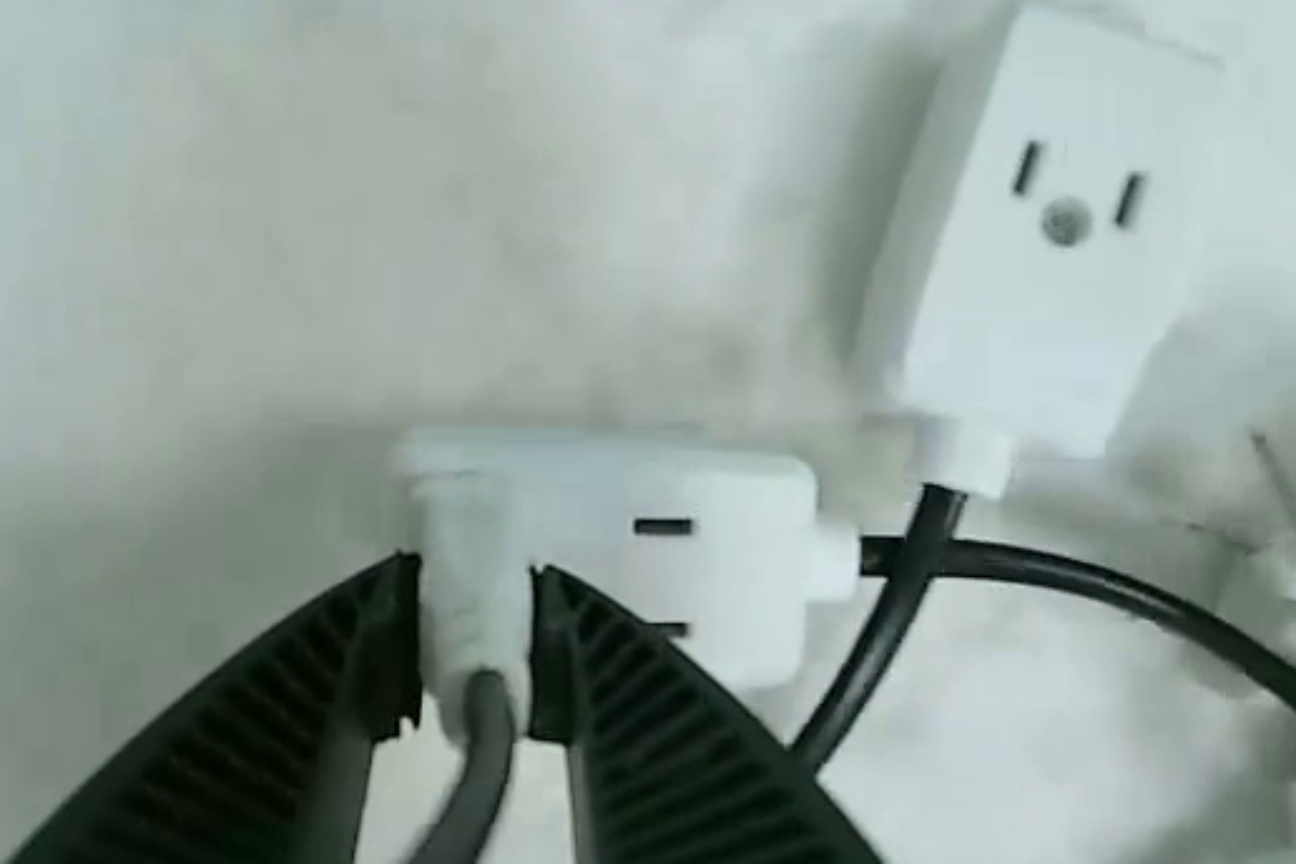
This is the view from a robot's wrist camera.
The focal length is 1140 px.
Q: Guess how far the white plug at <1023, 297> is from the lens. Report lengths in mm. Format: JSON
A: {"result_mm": 145}
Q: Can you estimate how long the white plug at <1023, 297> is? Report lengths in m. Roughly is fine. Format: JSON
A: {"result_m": 0.06}
